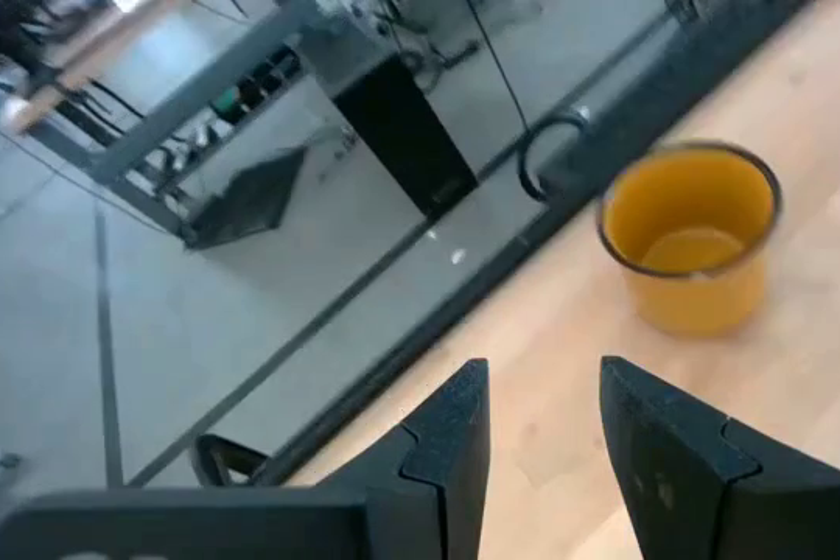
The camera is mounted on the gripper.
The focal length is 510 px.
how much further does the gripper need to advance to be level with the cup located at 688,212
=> 0.288 metres
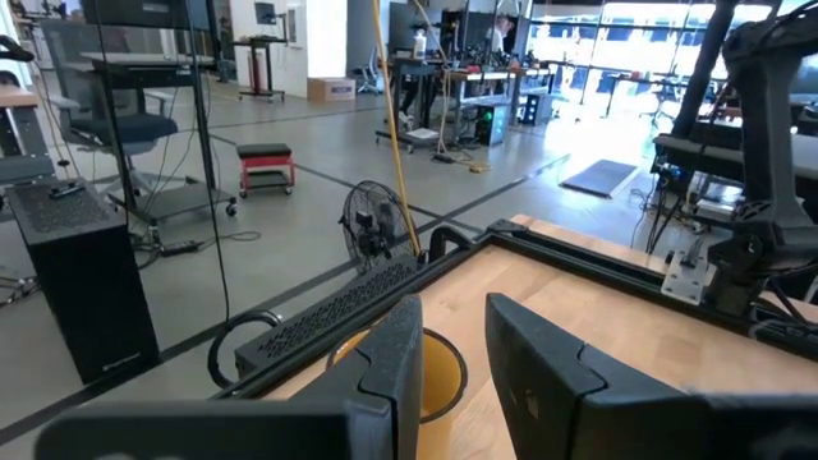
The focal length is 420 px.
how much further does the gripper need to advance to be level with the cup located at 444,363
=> 0.205 metres
